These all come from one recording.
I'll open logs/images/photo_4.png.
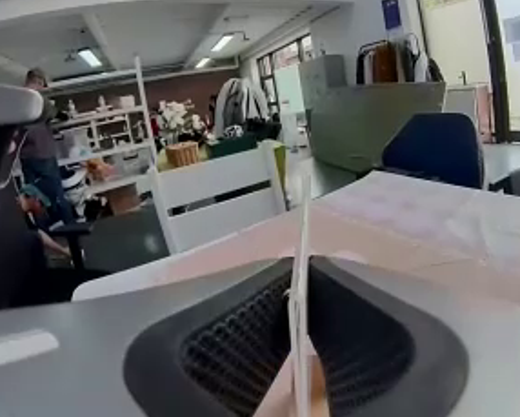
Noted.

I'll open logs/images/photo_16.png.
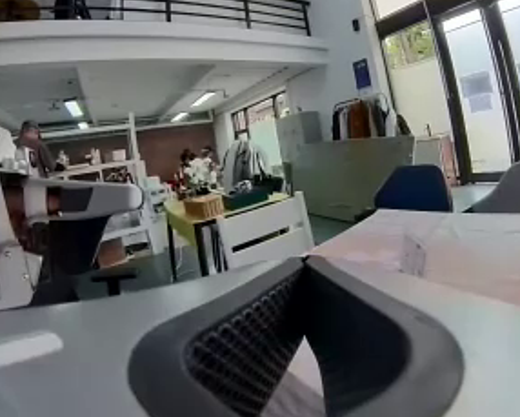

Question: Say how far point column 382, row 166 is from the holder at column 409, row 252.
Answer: approximately 2.76 m

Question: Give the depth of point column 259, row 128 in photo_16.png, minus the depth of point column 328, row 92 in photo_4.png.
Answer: 3.48 m

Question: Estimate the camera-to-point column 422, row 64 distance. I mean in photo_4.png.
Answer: approximately 2.49 m

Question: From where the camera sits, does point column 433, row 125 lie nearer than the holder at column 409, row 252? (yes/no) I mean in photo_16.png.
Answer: no

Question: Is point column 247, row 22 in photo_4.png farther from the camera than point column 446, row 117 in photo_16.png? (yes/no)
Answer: yes

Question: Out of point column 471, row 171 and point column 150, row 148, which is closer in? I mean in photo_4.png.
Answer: point column 471, row 171

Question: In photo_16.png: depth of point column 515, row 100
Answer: approximately 2.28 m

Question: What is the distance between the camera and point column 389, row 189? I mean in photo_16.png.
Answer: approximately 1.38 m

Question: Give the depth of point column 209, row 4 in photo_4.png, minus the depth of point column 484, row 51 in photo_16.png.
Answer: 0.97 m

